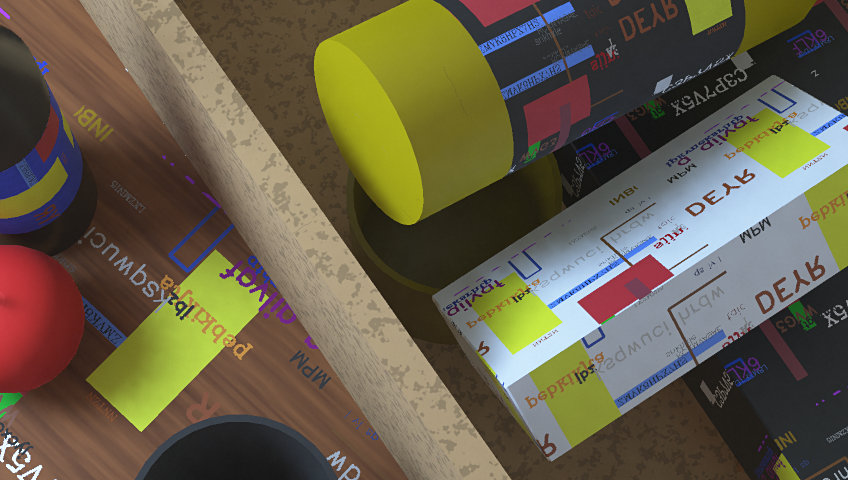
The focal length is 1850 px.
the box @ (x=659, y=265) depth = 68.8 cm
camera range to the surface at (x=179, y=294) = 85.3 cm
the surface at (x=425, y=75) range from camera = 66.3 cm
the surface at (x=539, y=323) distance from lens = 69.5 cm
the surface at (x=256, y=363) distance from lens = 84.4 cm
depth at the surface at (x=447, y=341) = 83.8 cm
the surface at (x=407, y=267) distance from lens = 85.0 cm
